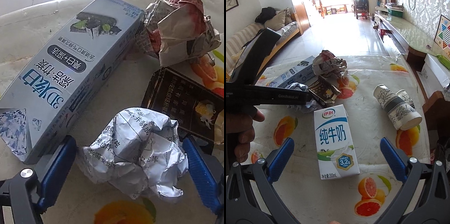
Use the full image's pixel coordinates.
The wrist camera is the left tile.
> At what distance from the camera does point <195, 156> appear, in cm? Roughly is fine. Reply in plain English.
9 centimetres or so.
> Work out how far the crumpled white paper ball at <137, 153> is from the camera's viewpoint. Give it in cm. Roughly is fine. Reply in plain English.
Estimated at 10 centimetres.
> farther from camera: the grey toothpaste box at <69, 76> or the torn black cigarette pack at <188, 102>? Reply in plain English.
The torn black cigarette pack is more distant.
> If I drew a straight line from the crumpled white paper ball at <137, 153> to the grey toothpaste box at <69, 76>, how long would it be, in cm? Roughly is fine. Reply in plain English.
Straight line: 6 centimetres.
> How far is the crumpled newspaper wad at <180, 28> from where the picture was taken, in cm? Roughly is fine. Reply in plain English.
Close to 10 centimetres.
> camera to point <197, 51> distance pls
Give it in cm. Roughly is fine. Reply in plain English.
That's 11 centimetres.
